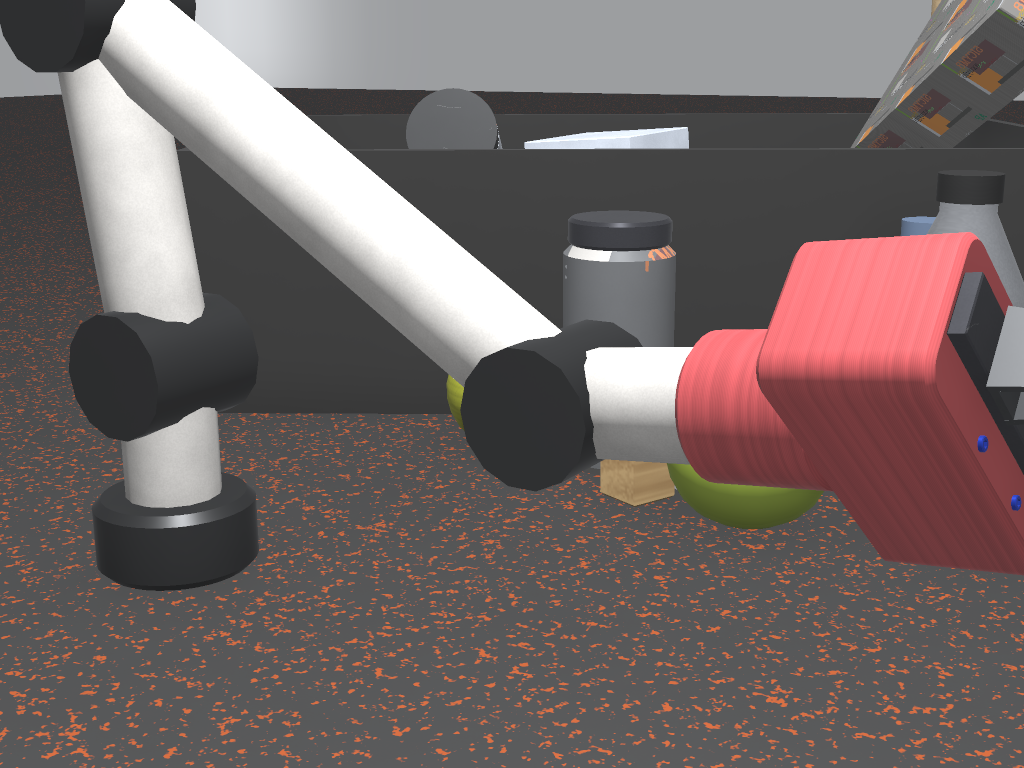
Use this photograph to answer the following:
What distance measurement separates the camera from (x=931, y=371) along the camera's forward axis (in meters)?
0.372

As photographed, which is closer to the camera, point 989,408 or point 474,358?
point 989,408

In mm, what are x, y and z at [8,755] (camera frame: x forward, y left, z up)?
(460, 173, -127)

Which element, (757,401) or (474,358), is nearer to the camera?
(757,401)

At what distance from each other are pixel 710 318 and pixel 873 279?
45.3cm

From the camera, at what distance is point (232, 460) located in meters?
0.780

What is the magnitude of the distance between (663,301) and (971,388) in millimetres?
341

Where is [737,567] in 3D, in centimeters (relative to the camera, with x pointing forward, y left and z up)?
(61.9, -10.4, -8.5)

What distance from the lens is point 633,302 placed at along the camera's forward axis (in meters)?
0.716

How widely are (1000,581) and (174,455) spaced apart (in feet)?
1.225

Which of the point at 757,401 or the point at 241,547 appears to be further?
the point at 241,547

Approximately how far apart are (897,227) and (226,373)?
44.6 centimetres

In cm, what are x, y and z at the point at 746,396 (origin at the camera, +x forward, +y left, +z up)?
(44.8, -7.8, -0.4)

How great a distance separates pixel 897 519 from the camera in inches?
17.45

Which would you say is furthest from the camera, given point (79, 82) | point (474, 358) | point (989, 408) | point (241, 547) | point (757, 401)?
point (241, 547)

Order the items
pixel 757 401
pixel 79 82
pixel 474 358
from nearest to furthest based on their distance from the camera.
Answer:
pixel 757 401 < pixel 474 358 < pixel 79 82

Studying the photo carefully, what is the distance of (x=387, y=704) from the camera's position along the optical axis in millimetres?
493

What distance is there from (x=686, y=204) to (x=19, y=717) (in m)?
0.508

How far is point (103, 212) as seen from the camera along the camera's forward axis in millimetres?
573

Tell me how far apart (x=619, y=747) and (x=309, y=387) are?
0.460 m

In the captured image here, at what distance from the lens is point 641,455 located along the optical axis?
0.496 metres

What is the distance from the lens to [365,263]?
1.740 feet

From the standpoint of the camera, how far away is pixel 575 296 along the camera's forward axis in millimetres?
728
